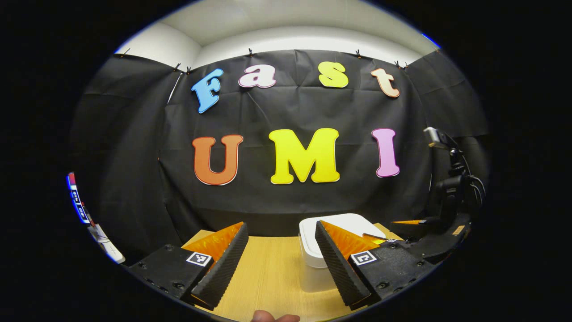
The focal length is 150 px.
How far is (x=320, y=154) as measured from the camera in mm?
662

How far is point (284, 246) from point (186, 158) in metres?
0.693

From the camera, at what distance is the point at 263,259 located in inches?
17.71

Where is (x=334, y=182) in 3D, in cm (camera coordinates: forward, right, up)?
(66.6, 24.6, -10.3)

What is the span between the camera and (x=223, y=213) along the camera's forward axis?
2.089 feet

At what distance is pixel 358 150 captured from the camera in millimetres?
674

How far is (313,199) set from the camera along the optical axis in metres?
0.661

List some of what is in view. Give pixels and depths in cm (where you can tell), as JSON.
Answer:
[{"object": "bin", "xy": [313, 255], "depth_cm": 24.9}, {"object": "person", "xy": [260, 316]}]

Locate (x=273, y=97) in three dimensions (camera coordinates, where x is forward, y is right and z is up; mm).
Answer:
(647, -58, 382)

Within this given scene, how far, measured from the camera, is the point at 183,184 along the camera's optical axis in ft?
2.044

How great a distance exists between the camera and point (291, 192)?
65.4cm

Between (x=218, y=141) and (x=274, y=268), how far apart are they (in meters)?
0.676

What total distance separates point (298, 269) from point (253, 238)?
1.007 feet

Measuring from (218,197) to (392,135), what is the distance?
999mm

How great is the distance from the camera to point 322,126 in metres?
0.662
